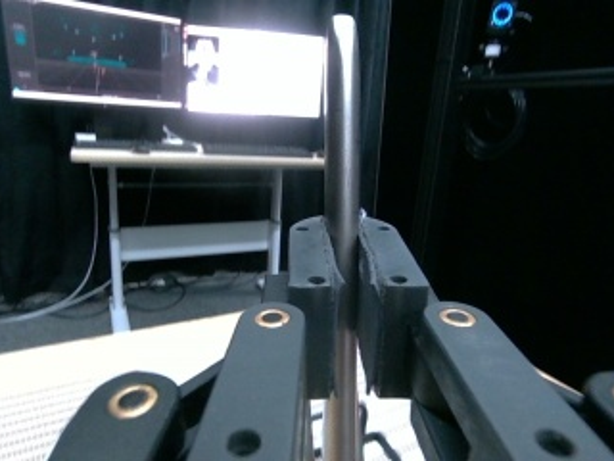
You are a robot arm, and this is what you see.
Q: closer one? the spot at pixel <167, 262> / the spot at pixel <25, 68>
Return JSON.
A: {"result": "spot at pixel <25, 68>"}
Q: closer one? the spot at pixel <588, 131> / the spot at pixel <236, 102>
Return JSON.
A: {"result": "spot at pixel <588, 131>"}
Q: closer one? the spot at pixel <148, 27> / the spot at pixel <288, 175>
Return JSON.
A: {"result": "spot at pixel <148, 27>"}
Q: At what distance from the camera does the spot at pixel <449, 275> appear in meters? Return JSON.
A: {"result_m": 1.58}
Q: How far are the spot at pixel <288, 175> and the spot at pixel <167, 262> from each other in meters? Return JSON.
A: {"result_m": 0.79}
